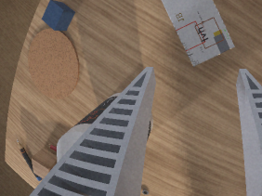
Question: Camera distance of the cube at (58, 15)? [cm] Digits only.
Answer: 21.3

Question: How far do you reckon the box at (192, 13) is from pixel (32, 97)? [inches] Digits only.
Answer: 10.8

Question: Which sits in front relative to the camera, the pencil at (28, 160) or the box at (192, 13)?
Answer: box

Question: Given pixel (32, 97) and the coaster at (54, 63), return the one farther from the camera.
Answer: pixel (32, 97)

